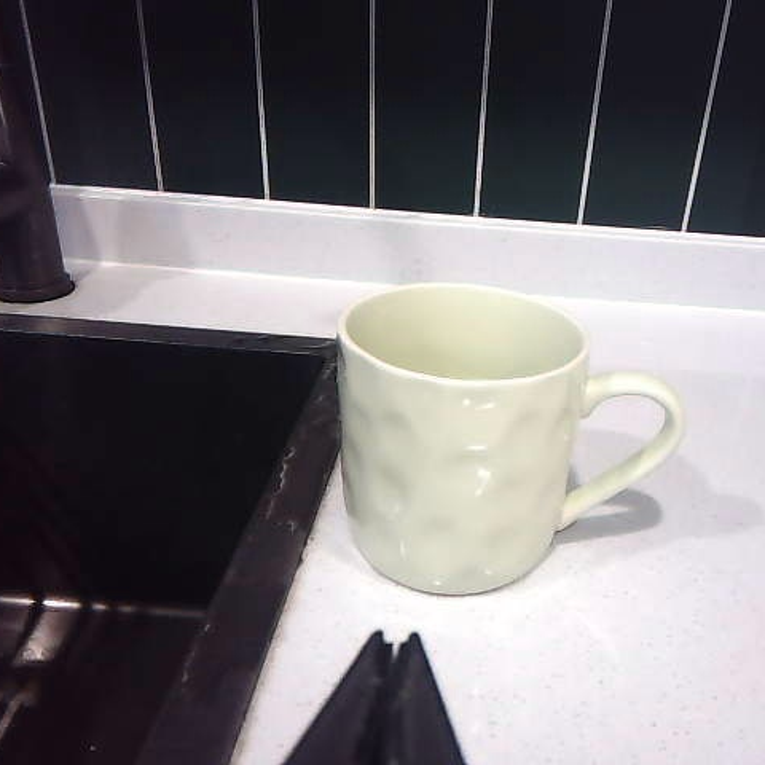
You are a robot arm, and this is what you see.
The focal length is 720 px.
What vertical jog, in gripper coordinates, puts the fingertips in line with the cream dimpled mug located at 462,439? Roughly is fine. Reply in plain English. The up/down move of the end effector in its own frame that lines it up with the cream dimpled mug located at 462,439 is 0.06 m down.
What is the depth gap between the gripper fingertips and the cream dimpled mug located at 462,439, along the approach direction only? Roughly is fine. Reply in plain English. To be level with the cream dimpled mug located at 462,439, the gripper must still advance 0.13 m.
